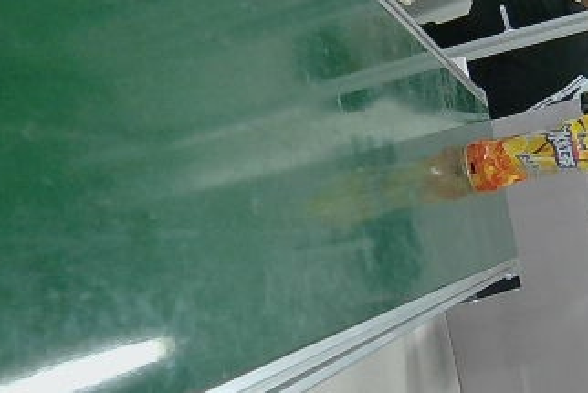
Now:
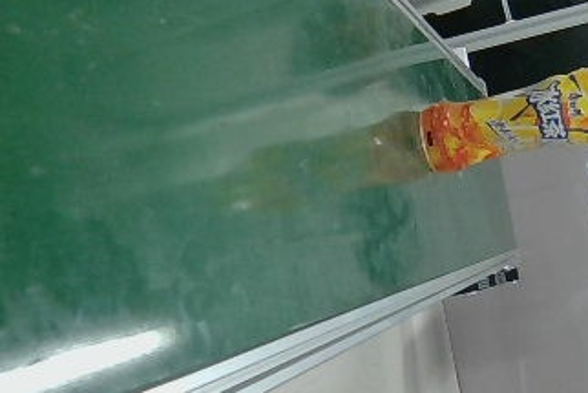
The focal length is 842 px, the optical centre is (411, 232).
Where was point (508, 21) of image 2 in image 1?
[507, 29]
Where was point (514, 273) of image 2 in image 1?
[515, 281]
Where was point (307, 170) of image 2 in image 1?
[313, 187]
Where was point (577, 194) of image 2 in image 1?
[578, 201]
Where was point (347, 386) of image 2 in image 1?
out of view
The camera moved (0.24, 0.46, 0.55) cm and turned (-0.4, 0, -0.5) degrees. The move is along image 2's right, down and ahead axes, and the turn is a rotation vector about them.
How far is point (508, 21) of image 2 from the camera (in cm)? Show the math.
In image 1: (507, 29)
Lens distortion: small
Corrected for the turn = (507, 29) rotated by (0.4, 0, 0.5) degrees = (509, 24)
Disparity in y = 24 - 21 = 3 px, too small to triangulate
Estimated depth ≈ 167.0 cm
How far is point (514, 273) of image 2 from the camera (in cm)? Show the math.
In image 1: (515, 281)
Lens distortion: small
Corrected for the turn = (515, 281) rotated by (0.4, 0, 0.5) degrees = (515, 276)
Disparity in y = 276 - 273 = 3 px, too small to triangulate
Estimated depth ≈ 152.1 cm
